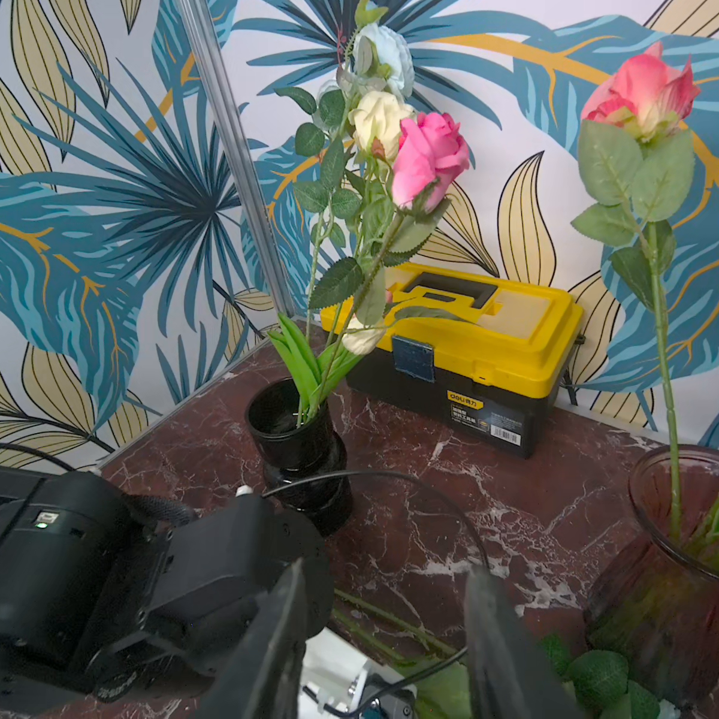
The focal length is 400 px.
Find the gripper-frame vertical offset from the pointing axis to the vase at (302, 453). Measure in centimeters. Down 19.9cm.
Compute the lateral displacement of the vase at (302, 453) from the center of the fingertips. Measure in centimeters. Left 9.0cm.
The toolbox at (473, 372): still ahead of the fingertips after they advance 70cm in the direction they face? No.
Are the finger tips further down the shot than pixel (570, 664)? No.
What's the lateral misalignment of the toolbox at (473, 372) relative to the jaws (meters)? Right 0.113m.
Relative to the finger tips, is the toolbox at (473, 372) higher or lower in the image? Higher.
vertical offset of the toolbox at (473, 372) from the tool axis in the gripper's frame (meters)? Down 0.163m.
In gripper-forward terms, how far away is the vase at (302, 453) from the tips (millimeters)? 285mm.
